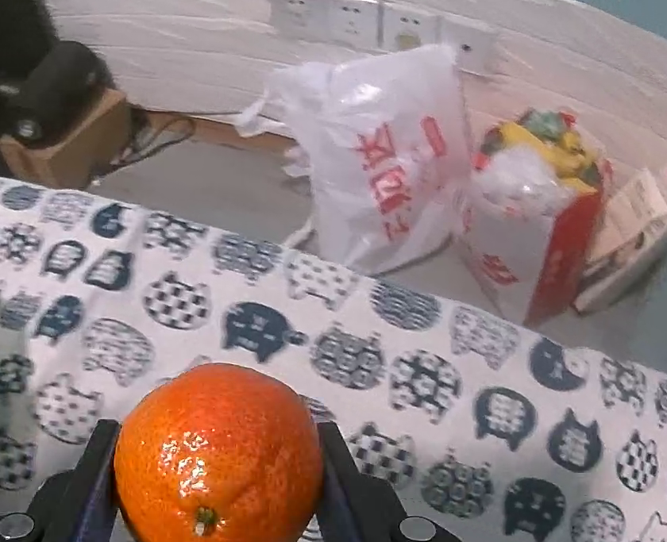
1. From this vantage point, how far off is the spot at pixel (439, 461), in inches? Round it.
approx. 10 in
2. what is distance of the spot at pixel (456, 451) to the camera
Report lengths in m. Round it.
approx. 0.25 m
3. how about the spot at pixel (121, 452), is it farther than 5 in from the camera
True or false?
false
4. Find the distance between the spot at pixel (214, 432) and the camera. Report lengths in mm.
approx. 86 mm
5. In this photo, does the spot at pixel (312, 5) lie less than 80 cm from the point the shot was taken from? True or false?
true
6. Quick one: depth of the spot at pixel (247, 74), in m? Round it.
approx. 0.82 m
